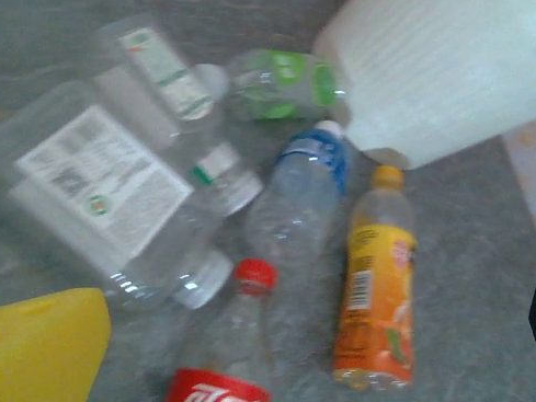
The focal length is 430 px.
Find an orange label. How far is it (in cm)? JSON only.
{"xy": [375, 336], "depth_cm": 33.1}
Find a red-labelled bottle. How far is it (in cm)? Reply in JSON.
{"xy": [226, 363], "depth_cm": 26.2}
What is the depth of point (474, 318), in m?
0.496
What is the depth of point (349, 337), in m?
0.342
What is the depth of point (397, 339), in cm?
33.4
